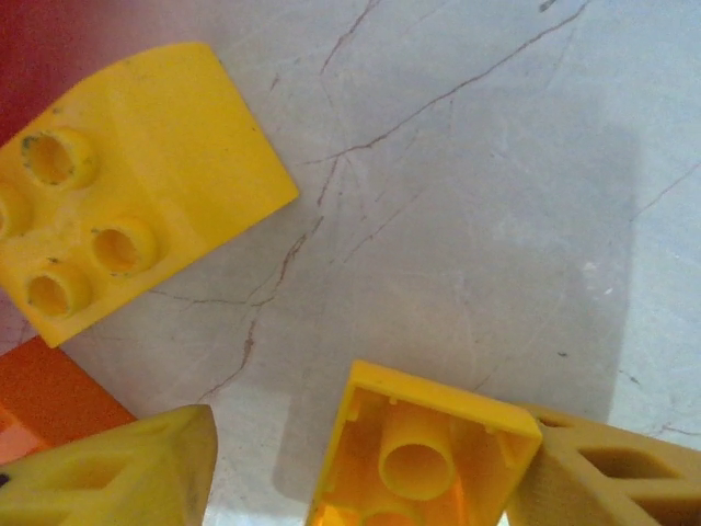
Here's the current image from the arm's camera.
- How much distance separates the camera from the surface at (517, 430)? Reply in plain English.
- Roughly 7.3 cm.
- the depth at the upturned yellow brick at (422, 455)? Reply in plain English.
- Estimated at 7.8 cm.
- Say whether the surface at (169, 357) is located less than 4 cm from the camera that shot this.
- No.
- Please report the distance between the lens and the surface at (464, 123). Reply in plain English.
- I'd say 7.6 cm.
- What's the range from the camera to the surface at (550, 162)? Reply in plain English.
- 7.6 cm or so.
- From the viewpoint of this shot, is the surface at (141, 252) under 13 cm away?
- Yes.
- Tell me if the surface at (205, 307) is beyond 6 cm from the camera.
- Yes.
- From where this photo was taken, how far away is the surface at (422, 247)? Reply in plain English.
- Around 8.4 cm.
